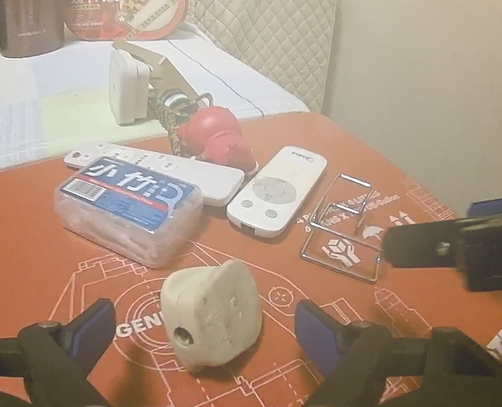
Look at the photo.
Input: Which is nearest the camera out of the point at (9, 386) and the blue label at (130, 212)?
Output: I'd say the point at (9, 386).
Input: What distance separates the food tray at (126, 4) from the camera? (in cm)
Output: 54.4 centimetres.
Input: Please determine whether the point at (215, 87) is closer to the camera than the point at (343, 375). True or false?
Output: False.
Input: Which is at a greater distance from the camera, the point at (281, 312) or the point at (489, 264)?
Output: Looks like the point at (281, 312).
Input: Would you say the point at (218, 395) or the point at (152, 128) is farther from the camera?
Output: the point at (152, 128)
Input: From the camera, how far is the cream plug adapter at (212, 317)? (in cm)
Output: Its depth is about 15.7 centimetres.
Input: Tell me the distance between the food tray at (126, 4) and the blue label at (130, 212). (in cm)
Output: My estimate is 48.6 centimetres.
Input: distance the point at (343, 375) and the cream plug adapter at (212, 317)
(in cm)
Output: approx 9.0 centimetres
